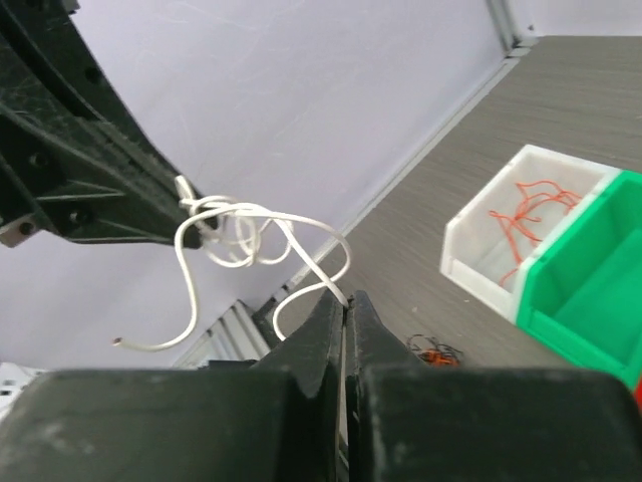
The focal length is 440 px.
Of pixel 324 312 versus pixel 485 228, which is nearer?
pixel 324 312

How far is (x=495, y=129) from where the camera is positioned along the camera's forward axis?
0.677m

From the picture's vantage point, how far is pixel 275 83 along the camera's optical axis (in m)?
0.682

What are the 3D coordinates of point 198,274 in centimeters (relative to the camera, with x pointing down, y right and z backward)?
(5.7, -20.6, -74.9)

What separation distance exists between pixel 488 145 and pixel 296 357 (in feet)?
2.167

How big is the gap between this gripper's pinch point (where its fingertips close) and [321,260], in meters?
0.583

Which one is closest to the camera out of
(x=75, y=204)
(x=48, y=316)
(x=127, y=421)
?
(x=127, y=421)

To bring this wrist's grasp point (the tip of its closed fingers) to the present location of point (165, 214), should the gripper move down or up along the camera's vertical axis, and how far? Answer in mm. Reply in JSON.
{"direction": "up", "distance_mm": 31}

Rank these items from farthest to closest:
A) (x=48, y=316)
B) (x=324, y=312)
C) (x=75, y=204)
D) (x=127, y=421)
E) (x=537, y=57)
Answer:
(x=537, y=57)
(x=48, y=316)
(x=75, y=204)
(x=324, y=312)
(x=127, y=421)

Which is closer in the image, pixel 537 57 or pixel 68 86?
pixel 68 86

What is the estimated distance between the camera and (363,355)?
85 millimetres

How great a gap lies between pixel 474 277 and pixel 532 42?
562 millimetres

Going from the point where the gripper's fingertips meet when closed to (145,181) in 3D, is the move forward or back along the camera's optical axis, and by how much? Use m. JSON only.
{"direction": "forward", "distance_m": 0.030}

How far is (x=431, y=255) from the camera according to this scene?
59.2 cm

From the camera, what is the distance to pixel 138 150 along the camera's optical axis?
7.23 inches

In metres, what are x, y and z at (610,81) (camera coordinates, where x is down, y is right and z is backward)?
(-0.229, 0.416, -0.593)

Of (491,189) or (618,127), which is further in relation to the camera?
(618,127)

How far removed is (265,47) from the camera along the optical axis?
2.151ft

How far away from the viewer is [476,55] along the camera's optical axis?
2.717ft

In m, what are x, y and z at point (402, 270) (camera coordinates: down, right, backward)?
(0.042, 0.116, -0.607)

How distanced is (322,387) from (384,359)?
22mm

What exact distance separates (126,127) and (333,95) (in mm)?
588

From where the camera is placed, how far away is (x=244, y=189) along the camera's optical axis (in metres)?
0.726

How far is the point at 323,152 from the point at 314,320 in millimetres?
675

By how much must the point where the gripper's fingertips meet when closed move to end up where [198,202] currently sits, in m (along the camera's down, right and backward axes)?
(-0.035, -0.057, -0.030)

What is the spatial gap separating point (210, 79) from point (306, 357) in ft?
2.069

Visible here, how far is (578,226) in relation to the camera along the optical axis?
0.395m
